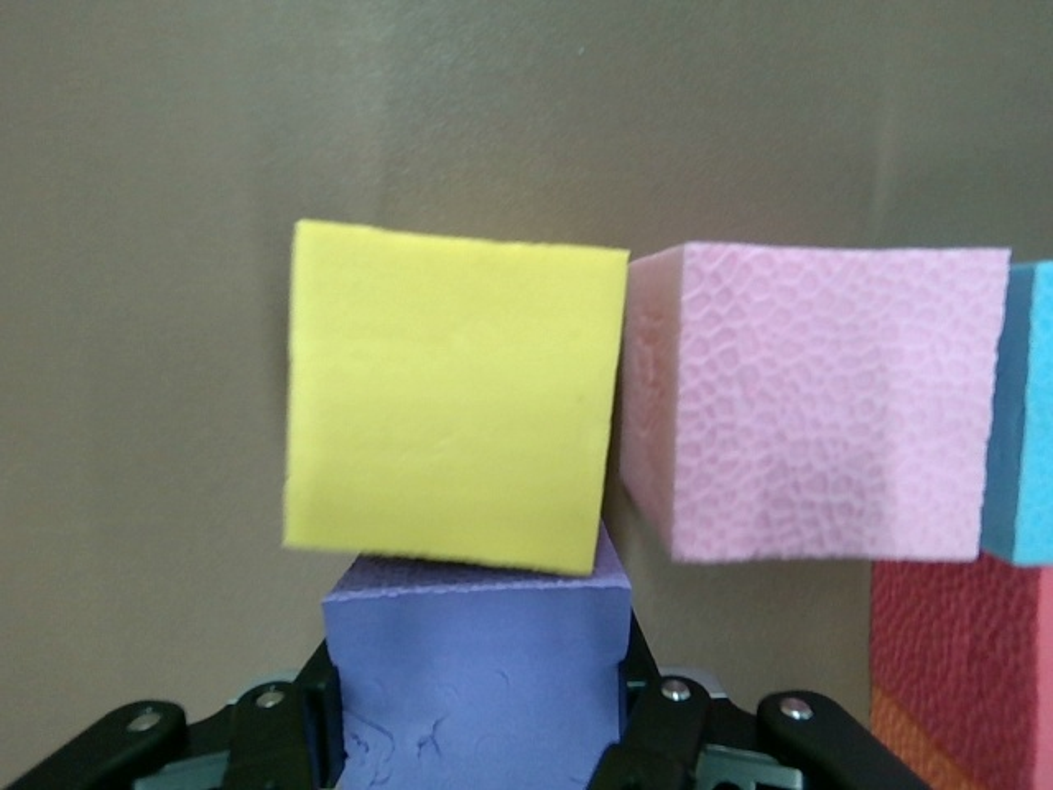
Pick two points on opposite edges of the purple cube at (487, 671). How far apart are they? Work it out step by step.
Actual size ~ 5.6 cm
Edges: (341, 685), (625, 658)
Apparent size = sqrt((625 - 341)**2 + (685 - 658)**2) = 285 px
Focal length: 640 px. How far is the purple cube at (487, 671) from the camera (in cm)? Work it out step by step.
Distance = focal length * actual size / apparent size = 640 * 5.6 / 285 = 12.6 cm
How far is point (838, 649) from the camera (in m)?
0.190
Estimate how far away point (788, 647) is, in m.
0.189
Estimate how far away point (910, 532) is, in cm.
11.9
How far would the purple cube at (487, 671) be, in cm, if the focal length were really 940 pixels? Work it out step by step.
Distance = focal length * actual size / apparent size = 940 * 5.6 / 285 = 18.5 cm
